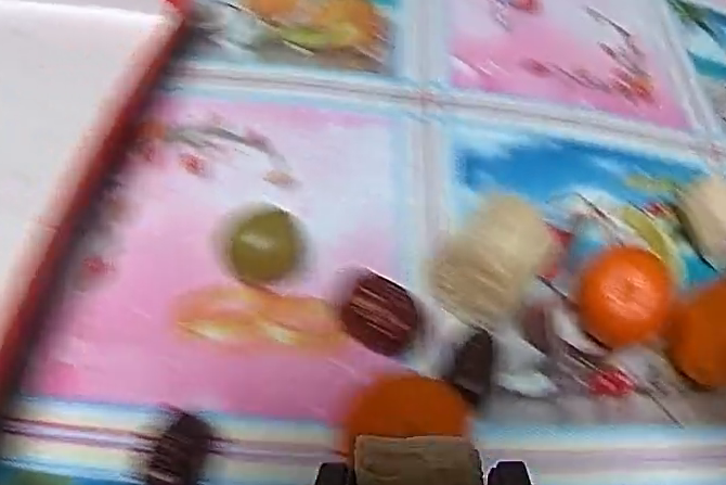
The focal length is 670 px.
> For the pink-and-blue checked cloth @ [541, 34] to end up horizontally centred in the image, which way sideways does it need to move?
left
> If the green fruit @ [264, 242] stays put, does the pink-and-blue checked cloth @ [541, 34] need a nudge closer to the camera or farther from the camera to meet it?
closer
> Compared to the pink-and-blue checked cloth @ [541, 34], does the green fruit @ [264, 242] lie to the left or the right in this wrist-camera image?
left
